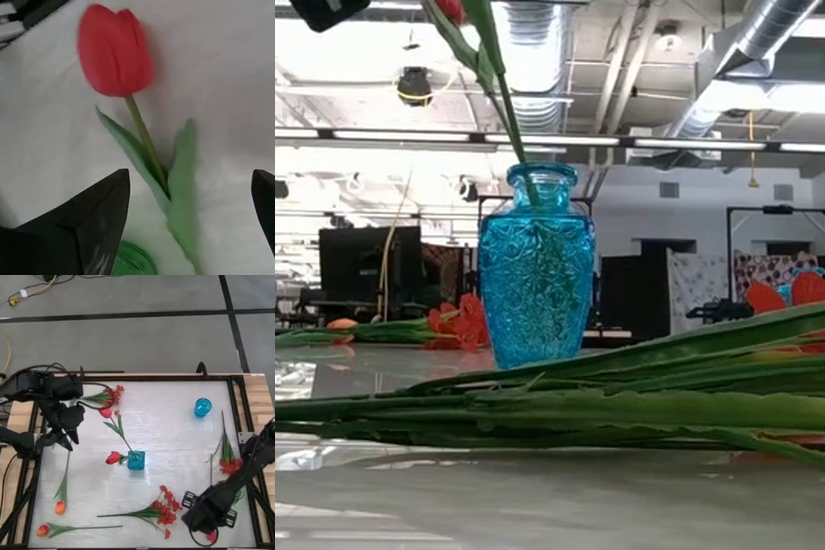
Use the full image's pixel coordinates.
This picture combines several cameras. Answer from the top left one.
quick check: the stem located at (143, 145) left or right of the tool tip left
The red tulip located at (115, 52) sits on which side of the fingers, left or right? left
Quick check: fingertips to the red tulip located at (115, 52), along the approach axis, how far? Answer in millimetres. 33
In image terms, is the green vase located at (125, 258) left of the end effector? yes
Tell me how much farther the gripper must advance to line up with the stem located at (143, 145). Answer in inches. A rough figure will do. 2
